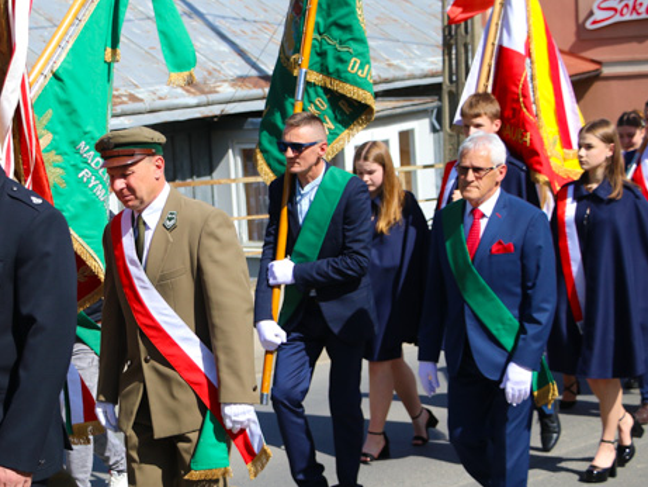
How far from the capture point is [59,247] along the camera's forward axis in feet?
11.8

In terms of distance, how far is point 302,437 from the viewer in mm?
5987

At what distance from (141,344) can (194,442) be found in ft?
1.40

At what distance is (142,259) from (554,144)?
4415 millimetres

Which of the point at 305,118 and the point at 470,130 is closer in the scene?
the point at 305,118

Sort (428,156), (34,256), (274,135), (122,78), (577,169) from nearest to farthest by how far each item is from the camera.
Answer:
(34,256)
(274,135)
(577,169)
(122,78)
(428,156)

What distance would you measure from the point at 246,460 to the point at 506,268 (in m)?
1.51

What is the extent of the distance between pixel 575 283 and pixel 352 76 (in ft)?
5.78

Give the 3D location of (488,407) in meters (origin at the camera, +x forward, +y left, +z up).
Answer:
(5.59, -0.75, -0.74)

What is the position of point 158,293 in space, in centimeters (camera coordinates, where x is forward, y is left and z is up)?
(460, 63, -19)

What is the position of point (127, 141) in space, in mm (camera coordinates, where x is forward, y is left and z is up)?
(4491, 725, 375)

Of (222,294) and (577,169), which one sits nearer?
(222,294)

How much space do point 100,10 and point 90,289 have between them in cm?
153

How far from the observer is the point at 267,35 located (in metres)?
17.1

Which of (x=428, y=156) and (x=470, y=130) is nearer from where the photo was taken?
(x=470, y=130)

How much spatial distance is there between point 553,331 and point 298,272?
78.9 inches

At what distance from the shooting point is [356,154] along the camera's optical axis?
24.2 feet

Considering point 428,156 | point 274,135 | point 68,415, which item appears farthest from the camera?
point 428,156

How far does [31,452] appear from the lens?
3.47m

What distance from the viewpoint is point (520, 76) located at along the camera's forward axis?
8275 mm

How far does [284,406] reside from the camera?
597cm

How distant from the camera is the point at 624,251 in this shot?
7020 mm

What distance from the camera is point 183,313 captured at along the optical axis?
15.2 feet
